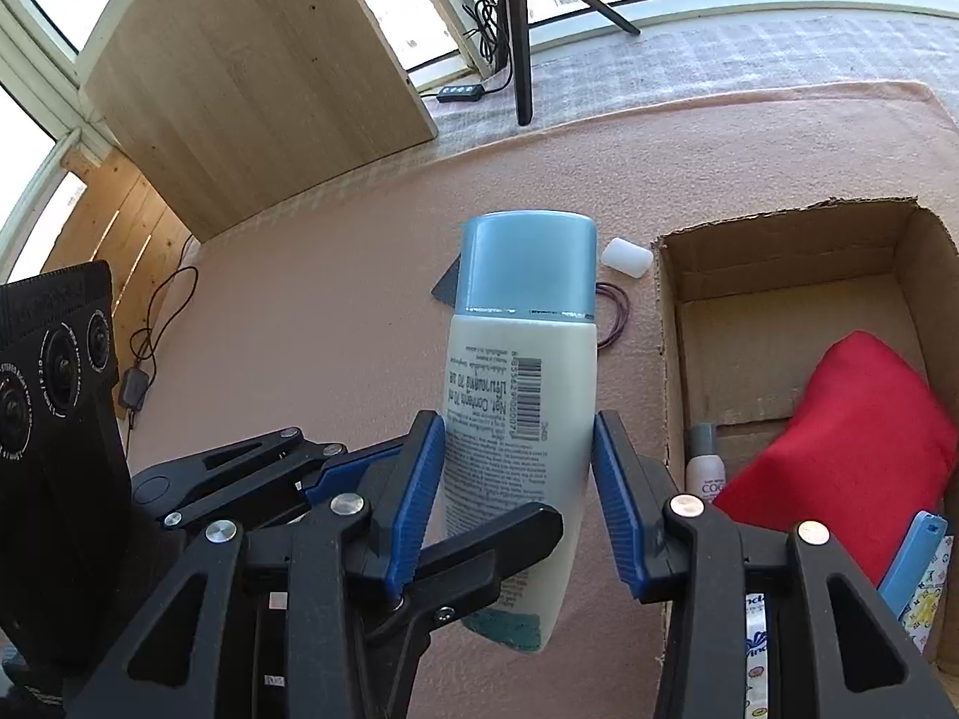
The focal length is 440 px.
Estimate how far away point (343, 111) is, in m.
0.440
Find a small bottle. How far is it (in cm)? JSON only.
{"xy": [519, 407], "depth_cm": 10.9}
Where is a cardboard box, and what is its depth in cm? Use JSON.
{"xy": [758, 295], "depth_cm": 23.1}
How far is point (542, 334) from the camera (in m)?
0.110
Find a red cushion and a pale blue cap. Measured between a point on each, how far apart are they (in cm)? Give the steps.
Red cushion: pixel (864, 455), depth ~ 13.2 cm
Pale blue cap: pixel (526, 264), depth ~ 11.4 cm
Difference in the image plane ~ 16.1 cm
Depth difference = 13.2 - 11.4 = 1.8 cm
Total distance = sqrt(difference in the image plane**2 + depth difference**2) = sqrt(16.1**2 + 1.8**2) = 16.2 cm
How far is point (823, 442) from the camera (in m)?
0.141
